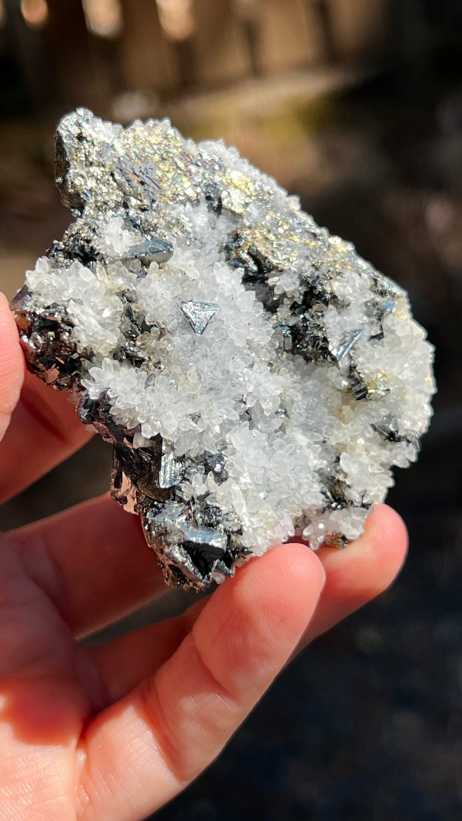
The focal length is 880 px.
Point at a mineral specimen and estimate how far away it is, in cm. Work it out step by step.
Pixel: (219, 348)
Endpoints: (65, 118), (351, 538)
Size in pixels = √((351 - 65)² + (538 - 118)²) = 508 px
Actual size ≈ 8.8 cm
Depth = focal length · actual size / size in pixels = 880 · 8.8 / 508 = 15.2 cm
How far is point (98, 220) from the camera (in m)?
0.149
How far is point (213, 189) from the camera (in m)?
0.159
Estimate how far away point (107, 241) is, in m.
0.147
